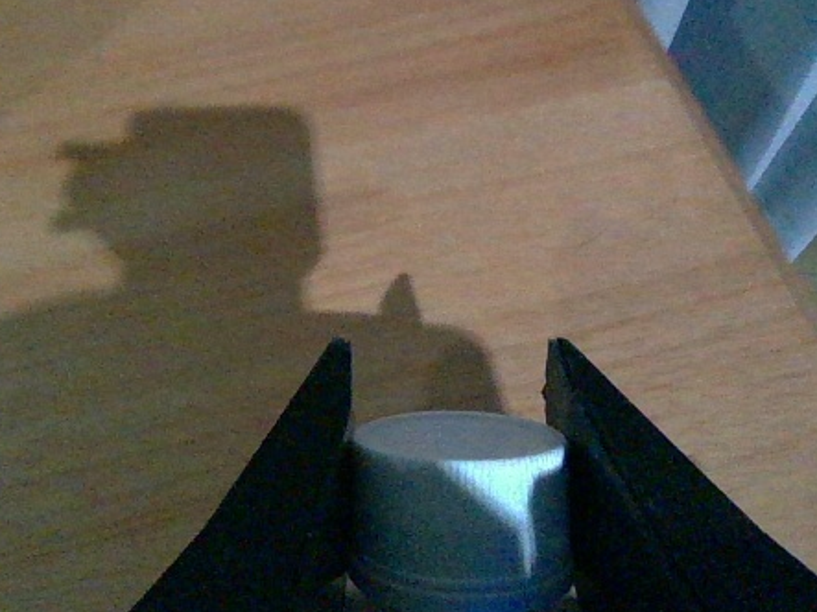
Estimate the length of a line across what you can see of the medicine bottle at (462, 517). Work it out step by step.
True span ~ 2.4 cm
Edges: (353, 517), (568, 517)
Span in pixels = 568 - 353 = 215 px
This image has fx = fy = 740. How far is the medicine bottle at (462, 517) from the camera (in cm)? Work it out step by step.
Depth = focal length * true span / span in pixels = 740 * 2.4 / 215 = 8.3 cm
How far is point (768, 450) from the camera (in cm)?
16.3
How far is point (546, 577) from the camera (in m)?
0.08
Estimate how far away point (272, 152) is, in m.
0.21
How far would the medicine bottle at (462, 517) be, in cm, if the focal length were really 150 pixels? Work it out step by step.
Depth = focal length * true span / span in pixels = 150 * 2.4 / 215 = 1.7 cm
